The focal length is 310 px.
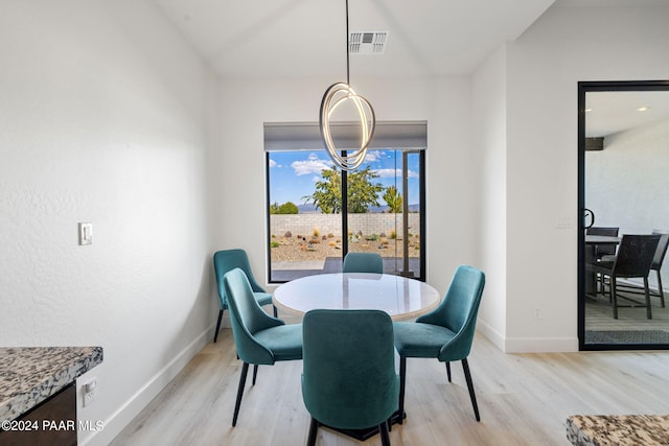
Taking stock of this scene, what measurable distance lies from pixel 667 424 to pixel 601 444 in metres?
0.16

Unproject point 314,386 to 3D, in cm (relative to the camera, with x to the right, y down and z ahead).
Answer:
(-9, 72, 134)

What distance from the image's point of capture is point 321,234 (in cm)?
377

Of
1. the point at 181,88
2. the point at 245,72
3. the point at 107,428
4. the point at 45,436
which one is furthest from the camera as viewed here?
the point at 245,72

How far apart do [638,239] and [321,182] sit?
10.3 ft

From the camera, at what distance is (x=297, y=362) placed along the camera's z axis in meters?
2.70

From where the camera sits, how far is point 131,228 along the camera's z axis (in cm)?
196

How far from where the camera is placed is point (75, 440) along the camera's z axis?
724 mm

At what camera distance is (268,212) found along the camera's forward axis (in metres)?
3.71

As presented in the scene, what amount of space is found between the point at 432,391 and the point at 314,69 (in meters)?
3.18

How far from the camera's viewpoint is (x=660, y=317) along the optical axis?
2795mm

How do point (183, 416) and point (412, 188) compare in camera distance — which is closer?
point (183, 416)

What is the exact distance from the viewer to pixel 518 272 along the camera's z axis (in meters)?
2.79

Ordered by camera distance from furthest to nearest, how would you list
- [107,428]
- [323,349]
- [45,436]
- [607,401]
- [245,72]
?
[245,72] → [607,401] → [107,428] → [323,349] → [45,436]

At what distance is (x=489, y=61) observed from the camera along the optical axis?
3057mm

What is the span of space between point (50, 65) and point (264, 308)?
8.93 ft

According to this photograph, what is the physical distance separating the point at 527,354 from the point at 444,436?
1489mm

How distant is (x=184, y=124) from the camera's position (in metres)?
2.67

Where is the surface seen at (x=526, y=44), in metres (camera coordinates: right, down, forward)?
(1.73, -1.61, 2.76)

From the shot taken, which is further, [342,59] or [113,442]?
[342,59]

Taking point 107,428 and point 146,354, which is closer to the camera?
point 107,428

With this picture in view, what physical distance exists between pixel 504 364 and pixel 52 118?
3.40 m

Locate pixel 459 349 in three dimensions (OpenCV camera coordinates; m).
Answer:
(0.73, 0.74, 1.79)
